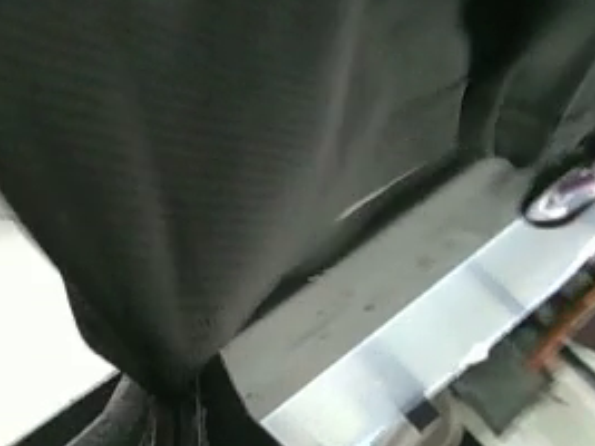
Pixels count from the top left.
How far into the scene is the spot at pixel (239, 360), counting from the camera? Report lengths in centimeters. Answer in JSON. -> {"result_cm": 30.1}
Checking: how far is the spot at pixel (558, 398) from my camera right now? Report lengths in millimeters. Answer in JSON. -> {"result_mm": 4296}
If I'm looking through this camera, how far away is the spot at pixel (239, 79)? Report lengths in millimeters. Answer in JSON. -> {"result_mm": 142}
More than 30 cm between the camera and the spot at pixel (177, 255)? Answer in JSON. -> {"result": false}
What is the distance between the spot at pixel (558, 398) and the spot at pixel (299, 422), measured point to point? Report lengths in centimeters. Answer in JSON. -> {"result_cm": 408.9}
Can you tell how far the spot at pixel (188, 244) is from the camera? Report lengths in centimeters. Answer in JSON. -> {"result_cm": 14.3}
